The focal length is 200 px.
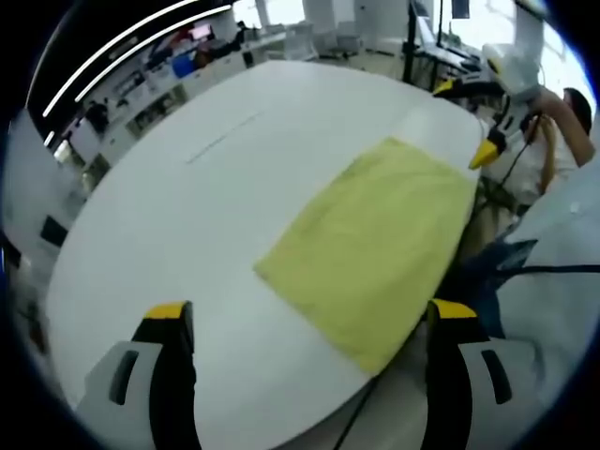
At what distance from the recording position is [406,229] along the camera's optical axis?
26.0 centimetres

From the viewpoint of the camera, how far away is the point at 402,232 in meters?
0.259

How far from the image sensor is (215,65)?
154.1cm

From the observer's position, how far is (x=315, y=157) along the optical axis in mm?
369

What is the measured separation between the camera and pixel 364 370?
180mm

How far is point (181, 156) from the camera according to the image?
46.5 cm

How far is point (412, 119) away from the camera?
16.21 inches

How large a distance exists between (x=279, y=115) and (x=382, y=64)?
3633mm

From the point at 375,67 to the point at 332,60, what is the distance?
2.886 feet

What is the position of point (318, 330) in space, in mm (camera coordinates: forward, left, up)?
(215, -12, -133)

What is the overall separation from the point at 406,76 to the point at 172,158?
1.051 meters

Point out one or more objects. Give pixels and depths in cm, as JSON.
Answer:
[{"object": "white desk", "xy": [215, 206], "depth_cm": 34.1}]

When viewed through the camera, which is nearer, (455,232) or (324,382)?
(324,382)

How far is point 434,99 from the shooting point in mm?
472

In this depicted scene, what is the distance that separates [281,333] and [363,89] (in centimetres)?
67.4

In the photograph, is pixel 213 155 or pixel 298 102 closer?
pixel 213 155

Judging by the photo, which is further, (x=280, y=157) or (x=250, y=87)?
(x=250, y=87)

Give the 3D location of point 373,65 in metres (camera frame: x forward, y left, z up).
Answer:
(2.587, -1.155, 2.748)
